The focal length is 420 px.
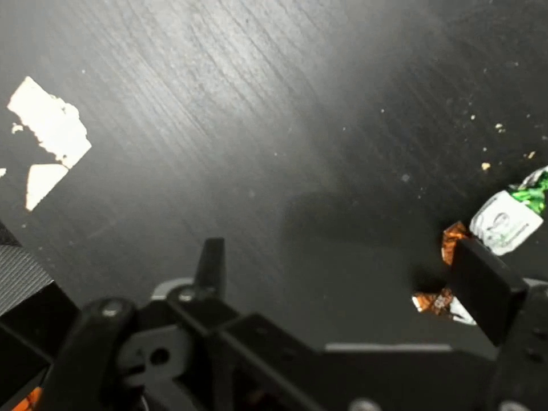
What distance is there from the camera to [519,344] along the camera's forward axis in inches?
3.54

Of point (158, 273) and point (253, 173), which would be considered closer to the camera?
point (253, 173)

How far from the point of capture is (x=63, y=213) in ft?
0.775

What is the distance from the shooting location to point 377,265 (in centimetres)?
20.2

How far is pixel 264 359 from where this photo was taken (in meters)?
0.083

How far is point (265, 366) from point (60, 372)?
0.042 m

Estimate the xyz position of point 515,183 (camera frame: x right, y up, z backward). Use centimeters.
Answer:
(9.9, 0.9, -17.7)

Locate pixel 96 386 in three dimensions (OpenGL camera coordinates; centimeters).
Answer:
(-3.5, -3.5, -8.1)

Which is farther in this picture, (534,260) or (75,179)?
(75,179)

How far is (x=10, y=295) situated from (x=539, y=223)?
157.7 cm

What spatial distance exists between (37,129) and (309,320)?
178mm

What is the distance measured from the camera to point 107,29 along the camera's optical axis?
196mm

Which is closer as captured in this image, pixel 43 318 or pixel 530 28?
pixel 530 28

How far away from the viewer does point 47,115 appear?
0.219m

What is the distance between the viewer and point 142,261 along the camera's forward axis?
233 millimetres

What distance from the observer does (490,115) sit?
0.560 feet

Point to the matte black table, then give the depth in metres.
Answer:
(232, 188), 0.206 metres

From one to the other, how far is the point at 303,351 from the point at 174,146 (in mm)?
145
